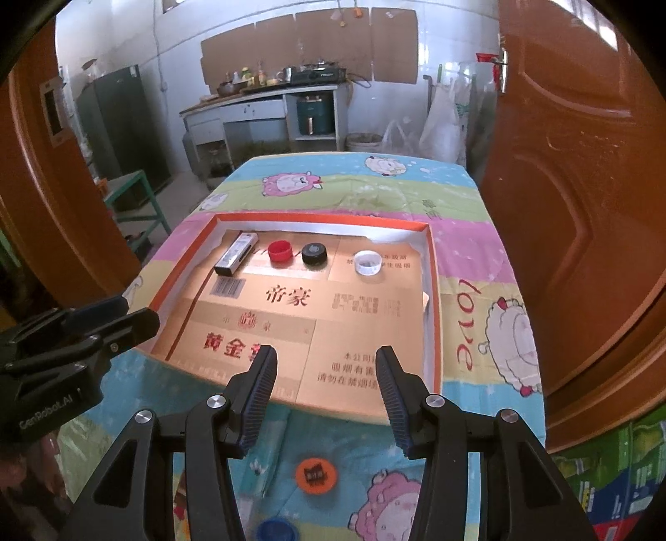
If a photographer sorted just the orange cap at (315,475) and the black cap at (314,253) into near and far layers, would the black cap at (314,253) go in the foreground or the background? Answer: the background
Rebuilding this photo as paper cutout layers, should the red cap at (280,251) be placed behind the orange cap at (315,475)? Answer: yes
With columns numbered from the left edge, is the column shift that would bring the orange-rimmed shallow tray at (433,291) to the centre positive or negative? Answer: negative
